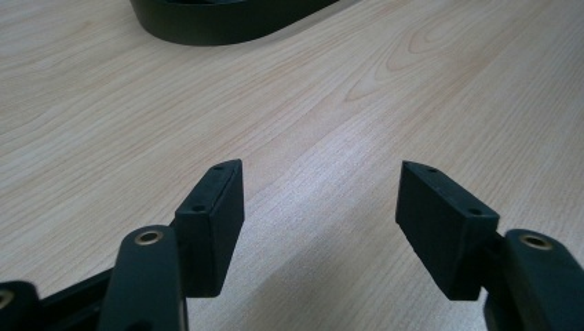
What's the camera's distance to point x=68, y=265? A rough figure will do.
Measured from the camera, point x=68, y=265 is 13 cm away.
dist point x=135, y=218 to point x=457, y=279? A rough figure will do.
The actual distance between point x=135, y=218 and point x=457, y=279 is close to 13 cm.
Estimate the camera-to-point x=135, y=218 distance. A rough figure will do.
Along the camera's viewing axis, point x=135, y=218 is 14 cm out.
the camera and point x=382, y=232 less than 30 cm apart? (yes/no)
Yes
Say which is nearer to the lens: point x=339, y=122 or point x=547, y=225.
Between point x=339, y=122 and point x=547, y=225, the one closer to the camera is point x=547, y=225.
